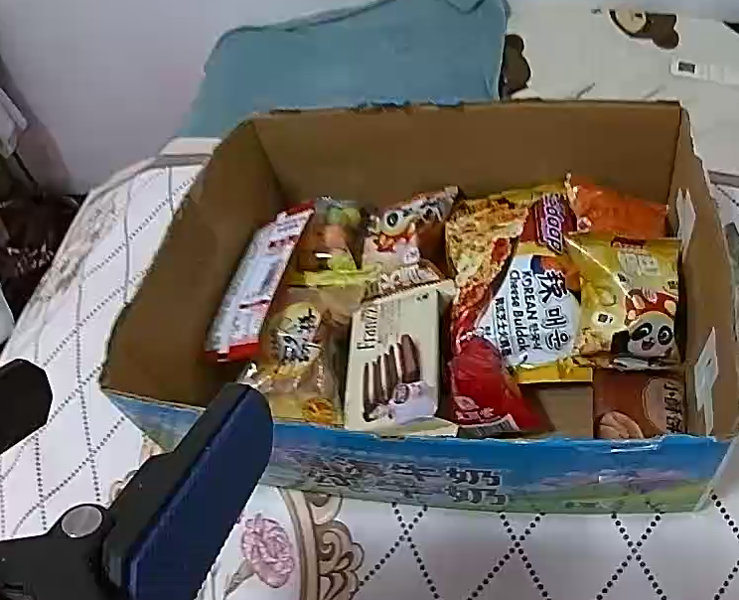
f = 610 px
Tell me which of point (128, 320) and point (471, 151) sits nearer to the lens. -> point (128, 320)
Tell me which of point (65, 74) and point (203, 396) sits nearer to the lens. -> point (203, 396)
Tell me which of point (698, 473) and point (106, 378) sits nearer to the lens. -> point (698, 473)
